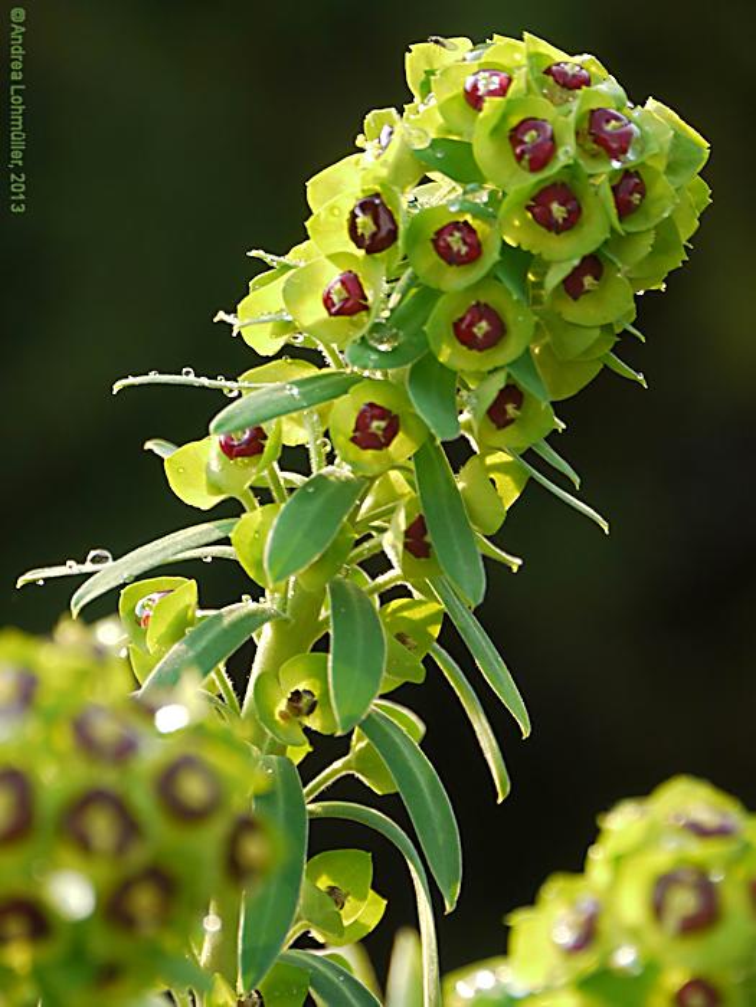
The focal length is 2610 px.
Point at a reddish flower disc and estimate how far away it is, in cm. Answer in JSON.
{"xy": [686, 901], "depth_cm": 28.0}
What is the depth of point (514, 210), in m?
0.432
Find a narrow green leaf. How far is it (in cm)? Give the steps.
Location: (282, 876)
Edges: (257, 986), (291, 764)
Apparent size = √((291 - 257)² + (986 - 764)²) = 225 px
Physical size ≈ 3.6 cm
Depth = focal length · physical size / apparent size = 2610 · 3.6 / 225 = 41.8 cm
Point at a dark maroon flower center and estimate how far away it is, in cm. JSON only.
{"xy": [101, 823], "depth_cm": 27.3}
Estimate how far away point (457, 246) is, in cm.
42.9
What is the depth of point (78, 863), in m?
0.274
